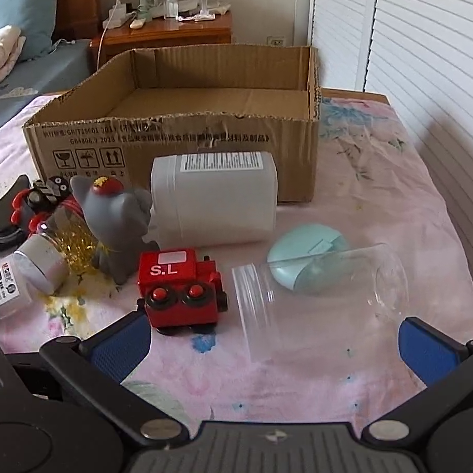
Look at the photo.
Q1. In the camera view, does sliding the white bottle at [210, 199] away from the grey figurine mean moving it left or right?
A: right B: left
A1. A

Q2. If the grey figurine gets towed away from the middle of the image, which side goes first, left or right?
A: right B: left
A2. B

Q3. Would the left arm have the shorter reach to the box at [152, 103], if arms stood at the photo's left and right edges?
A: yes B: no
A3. A

